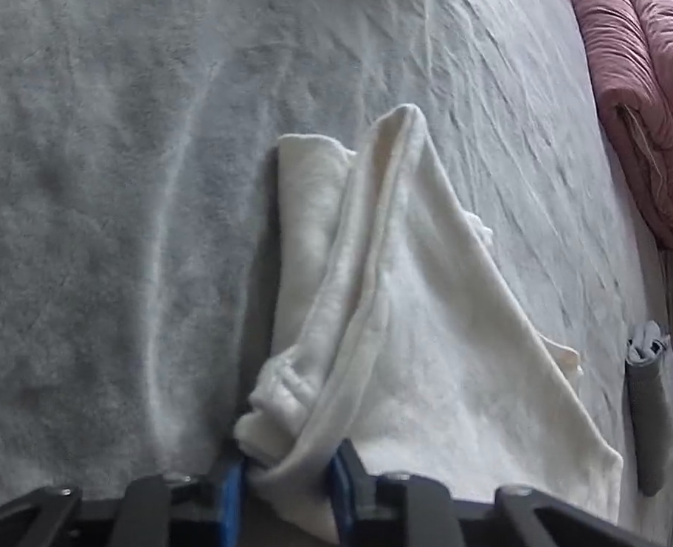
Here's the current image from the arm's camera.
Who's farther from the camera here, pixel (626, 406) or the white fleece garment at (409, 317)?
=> Out of pixel (626, 406) and the white fleece garment at (409, 317), the one further from the camera is pixel (626, 406).
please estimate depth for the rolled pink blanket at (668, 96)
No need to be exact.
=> In this image, the depth of the rolled pink blanket at (668, 96) is roughly 89 centimetres.
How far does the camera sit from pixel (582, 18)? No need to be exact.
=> From the viewpoint of this photo, pixel (582, 18) is 106 centimetres away.
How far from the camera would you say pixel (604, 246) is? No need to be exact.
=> The scene depth at pixel (604, 246) is 64 centimetres.
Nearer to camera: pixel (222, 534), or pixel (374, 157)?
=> When pixel (222, 534) and pixel (374, 157) are compared by distance to the camera, the closer is pixel (222, 534).
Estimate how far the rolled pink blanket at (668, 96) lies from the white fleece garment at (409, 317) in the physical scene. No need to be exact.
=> Going straight from the white fleece garment at (409, 317) to the rolled pink blanket at (668, 96) covers 100 centimetres.
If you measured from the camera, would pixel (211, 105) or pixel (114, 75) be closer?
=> The nearer to the camera, of pixel (211, 105) and pixel (114, 75), is pixel (114, 75).
